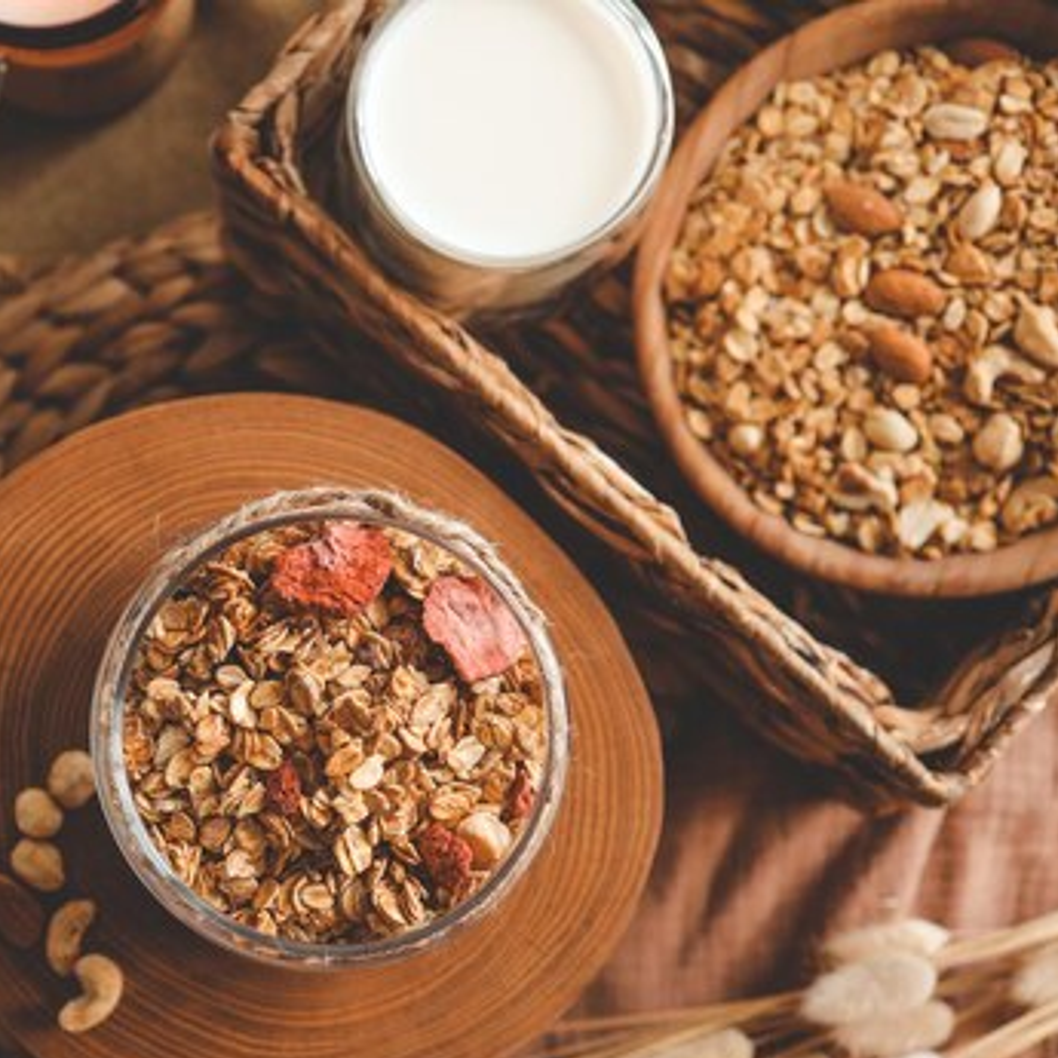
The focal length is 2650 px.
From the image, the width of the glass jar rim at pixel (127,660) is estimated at 11 cm.
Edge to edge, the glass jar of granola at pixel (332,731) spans 11 cm.
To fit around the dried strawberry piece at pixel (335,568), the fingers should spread 2 cm.
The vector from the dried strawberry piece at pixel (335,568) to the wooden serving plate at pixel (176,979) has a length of 12 cm.
